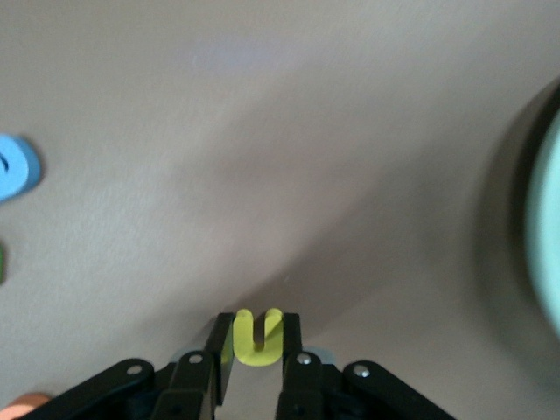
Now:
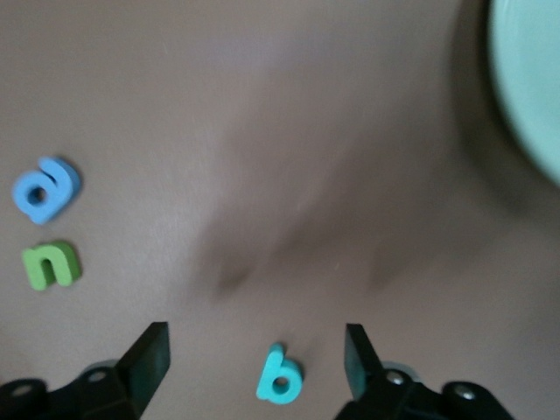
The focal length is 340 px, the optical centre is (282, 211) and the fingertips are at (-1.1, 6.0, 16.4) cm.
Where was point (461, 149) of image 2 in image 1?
[471, 265]
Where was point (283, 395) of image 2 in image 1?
out of view
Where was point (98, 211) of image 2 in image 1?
[50, 214]
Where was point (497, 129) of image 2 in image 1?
[513, 255]
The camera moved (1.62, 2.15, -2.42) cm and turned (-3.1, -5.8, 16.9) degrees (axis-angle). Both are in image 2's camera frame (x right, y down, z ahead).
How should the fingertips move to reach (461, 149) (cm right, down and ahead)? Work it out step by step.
In image 1: (471, 265)
Lens distortion: small
Without the rotation = (471, 265) rotated by (3.1, 5.8, -16.9) degrees = (523, 184)
Disparity in x = 523 - 461 = 62 px
Pixels from centre = 523 - 282 = 241 px
Depth = (focal length · move right - pixels from centre · move ahead) / disparity = (340 · 1.62 - 241 · (-2.42)) / 62 = (550.8 - (-583.22)) / 62 = 1134.02 / 62 = 18.3 cm
Right of the camera = (x - centre x) · depth / focal length = (461 - 282) · 18.3 / 340 = 9.6 cm
Down from the camera = (y - centre y) · depth / focal length = (149 - 211) · 18.3 / 340 = -3.3 cm
Offset = (right, down, depth) - fingertips = (9.6, -3.3, 18.3) - (-1.1, 6.0, 16.4) = (10.7, -9.3, 1.9) cm
Between the fingers? no
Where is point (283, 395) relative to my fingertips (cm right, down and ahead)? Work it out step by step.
In image 1: out of view, so can't triangulate
Estimated depth ≈ 19.6 cm
Right of the camera = (x - centre x) · depth / focal length = (283 - 282) · 19.6 / 340 = 0.1 cm
Down from the camera = (y - centre y) · depth / focal length = (395 - 211) · 19.6 / 340 = 10.6 cm
Offset = (right, down, depth) - fingertips = (0.1, 10.6, 19.6) - (-1.1, 6.0, 16.4) = (1.2, 4.6, 3.2) cm
Between the fingers? no
